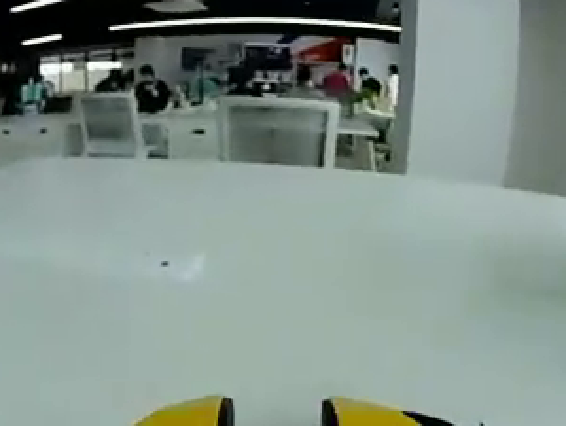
### How far back from the lens is pixel x=186, y=146?
approx. 8 feet

### For pixel x=370, y=290 and pixel x=150, y=105, whose distance to the camera is larger?
pixel x=150, y=105

### If I'm looking through this camera, how far away is pixel x=455, y=101?
approx. 8 feet

### Estimate the camera's range to pixel x=220, y=57.
approx. 17 feet

